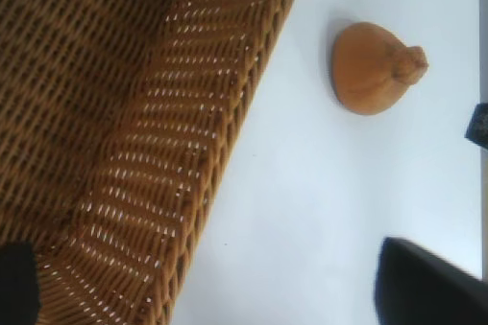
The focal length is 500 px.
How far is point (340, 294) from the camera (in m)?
0.48
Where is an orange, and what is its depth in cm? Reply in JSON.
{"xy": [375, 68], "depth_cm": 43.4}
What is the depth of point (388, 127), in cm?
51.5
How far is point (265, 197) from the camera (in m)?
0.41
